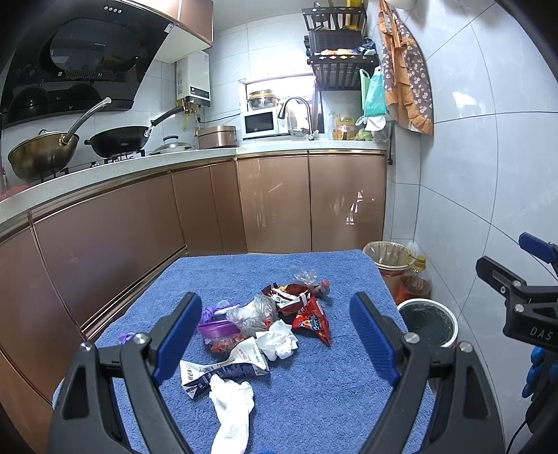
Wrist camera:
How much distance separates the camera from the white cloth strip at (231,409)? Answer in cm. 18.2 cm
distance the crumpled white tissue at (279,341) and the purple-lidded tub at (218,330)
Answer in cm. 9.0 cm
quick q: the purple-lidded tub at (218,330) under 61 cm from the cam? Yep
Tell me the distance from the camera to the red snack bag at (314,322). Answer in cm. 31.9 cm
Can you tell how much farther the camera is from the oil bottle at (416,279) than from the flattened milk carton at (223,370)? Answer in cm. 51.2 cm
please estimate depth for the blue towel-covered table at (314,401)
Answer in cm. 21.1 cm
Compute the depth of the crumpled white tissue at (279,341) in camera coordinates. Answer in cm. 27.8 cm
